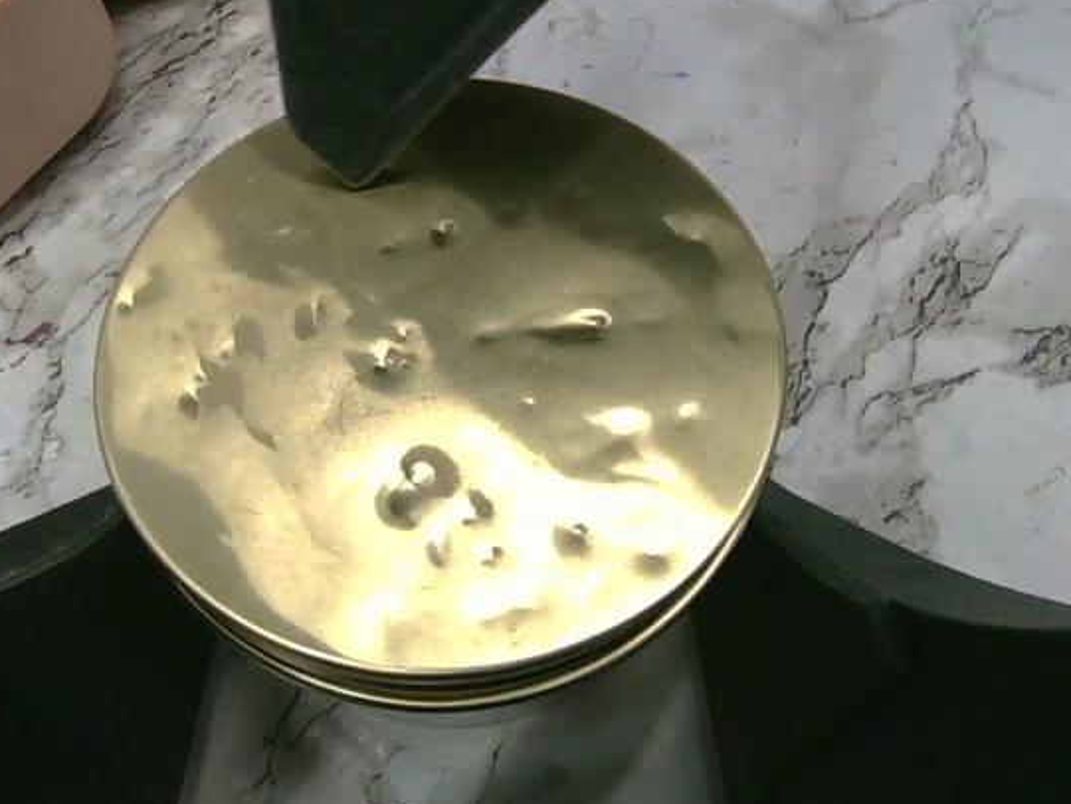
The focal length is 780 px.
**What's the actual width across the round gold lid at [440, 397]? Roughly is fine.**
Probably around 8 cm.

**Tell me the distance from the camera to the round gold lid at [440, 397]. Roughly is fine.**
9 cm or so.

